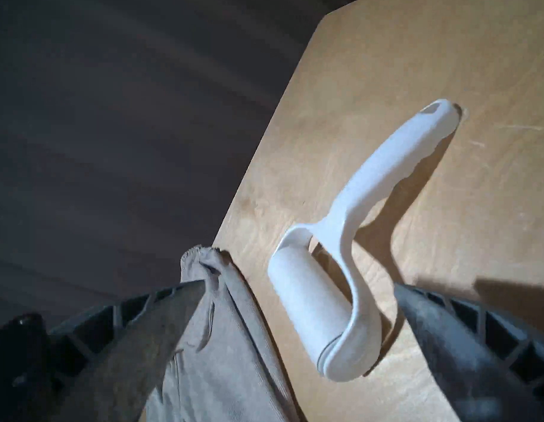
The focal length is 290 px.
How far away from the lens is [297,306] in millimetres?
200

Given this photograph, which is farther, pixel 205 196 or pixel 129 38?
pixel 205 196

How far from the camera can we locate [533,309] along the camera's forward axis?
0.11m

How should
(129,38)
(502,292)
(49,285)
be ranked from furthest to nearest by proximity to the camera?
(49,285) → (129,38) → (502,292)

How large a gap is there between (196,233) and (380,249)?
1054 mm

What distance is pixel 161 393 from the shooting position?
0.48 metres

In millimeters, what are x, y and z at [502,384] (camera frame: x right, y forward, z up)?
(49, 51, -38)

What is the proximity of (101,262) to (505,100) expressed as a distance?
1.28 m

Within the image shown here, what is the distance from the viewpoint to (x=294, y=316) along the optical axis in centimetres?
20.1

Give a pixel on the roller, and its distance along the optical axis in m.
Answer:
(314, 315), 0.184 m

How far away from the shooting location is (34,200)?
3.126 ft

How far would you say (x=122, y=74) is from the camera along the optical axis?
90.0 cm

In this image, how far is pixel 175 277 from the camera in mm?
1227

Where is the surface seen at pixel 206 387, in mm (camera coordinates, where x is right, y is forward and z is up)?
(-87, 364, -229)

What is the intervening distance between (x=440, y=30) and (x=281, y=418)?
343mm

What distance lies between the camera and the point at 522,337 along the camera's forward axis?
0.06m

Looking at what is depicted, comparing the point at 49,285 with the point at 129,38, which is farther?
the point at 49,285

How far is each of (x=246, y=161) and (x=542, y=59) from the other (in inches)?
40.95
